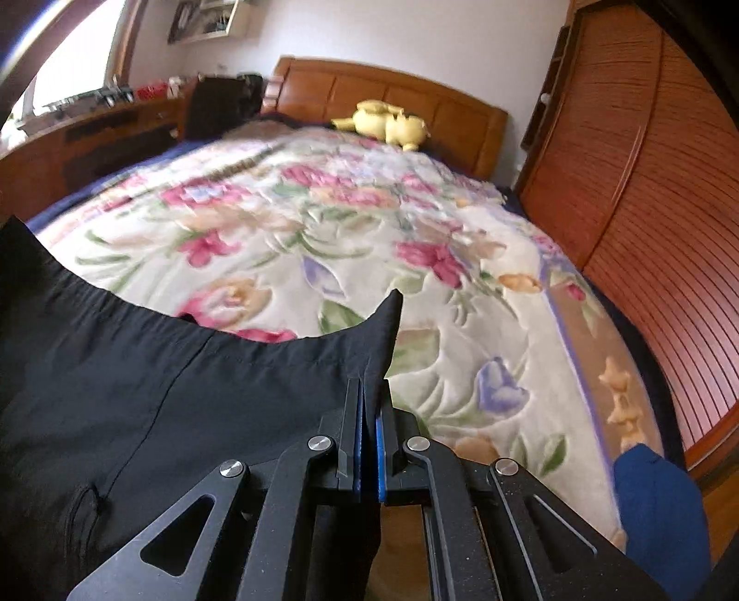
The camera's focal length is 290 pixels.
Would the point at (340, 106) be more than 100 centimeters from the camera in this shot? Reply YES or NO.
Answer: YES
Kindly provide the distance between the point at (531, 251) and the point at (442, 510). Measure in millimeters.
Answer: 648 millimeters
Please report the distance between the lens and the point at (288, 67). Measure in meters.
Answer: 1.289 meters
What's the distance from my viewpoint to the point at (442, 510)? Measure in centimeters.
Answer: 5.2 centimeters
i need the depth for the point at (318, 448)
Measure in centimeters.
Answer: 7.4 centimeters
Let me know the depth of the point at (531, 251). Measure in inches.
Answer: 22.5 inches
